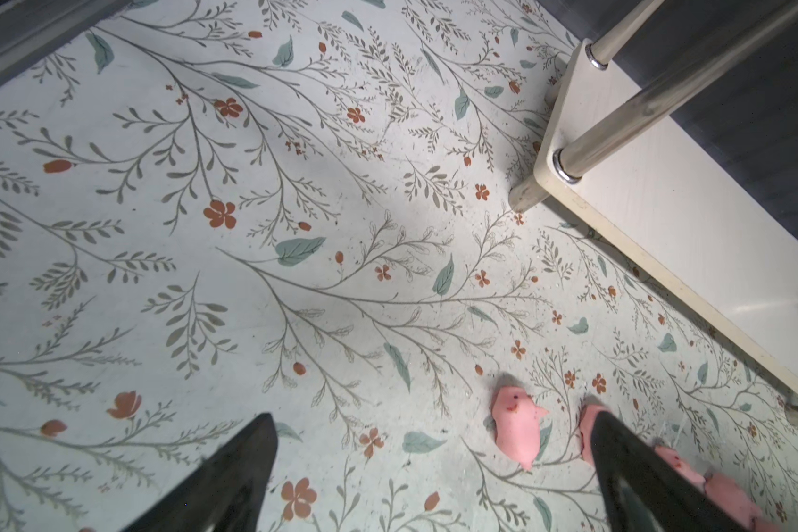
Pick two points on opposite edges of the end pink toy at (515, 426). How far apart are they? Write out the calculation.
Physical size ≈ 3.1 cm
Opposite edges: (496, 422), (539, 432)
Apparent size = √((539 - 496)² + (432 - 422)²) = 44 px
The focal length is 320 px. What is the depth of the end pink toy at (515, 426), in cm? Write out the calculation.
Distance from the camera = focal length · physical size / apparent size = 320 · 3.1 / 44 = 22.5 cm
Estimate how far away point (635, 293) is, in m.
0.351
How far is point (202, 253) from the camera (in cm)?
19.1
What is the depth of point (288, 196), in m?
0.223
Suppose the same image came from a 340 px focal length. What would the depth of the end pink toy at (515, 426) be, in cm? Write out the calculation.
Distance from the camera = focal length · physical size / apparent size = 340 · 3.1 / 44 = 24.0 cm
